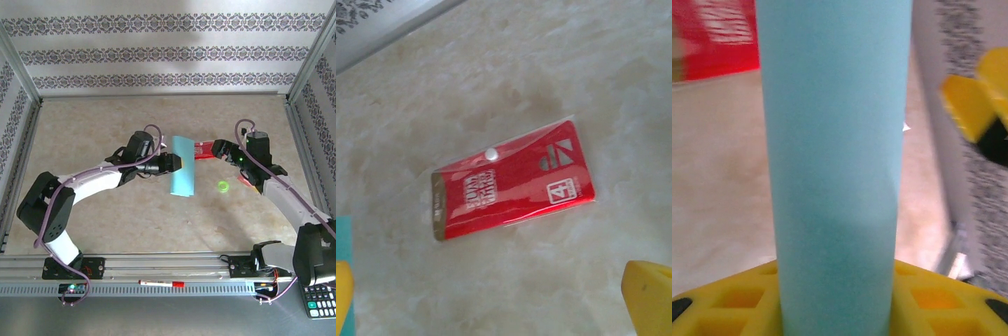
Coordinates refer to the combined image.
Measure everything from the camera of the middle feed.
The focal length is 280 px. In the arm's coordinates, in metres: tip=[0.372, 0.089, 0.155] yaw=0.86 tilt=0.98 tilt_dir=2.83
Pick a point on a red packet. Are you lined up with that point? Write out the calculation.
Red packet: at (511, 183)
Spot straight below the gripper: (581, 284)
Gap right in the image ≈ -0.049 m
Gap up in the image ≈ 0.087 m
Image right, in the arm's axes = (cos(yaw), sin(yaw)) = (cos(0.86), sin(0.86)) = (0.652, 0.758)
Image up, in the arm's axes = (-sin(yaw), cos(yaw)) = (-0.758, 0.652)
Move = gap right · image right + gap up · image up = -0.049 · (0.652, 0.758) + 0.087 · (-0.758, 0.652) = (-0.098, 0.020) m
Goal = tip + move = (0.372, 0.089) + (-0.098, 0.020) = (0.274, 0.109) m
Length of the move = √((-0.098)² + 0.020²) = 0.100 m
Lined up (within 0.02 m)? 0.100 ≥ 0.02, so no
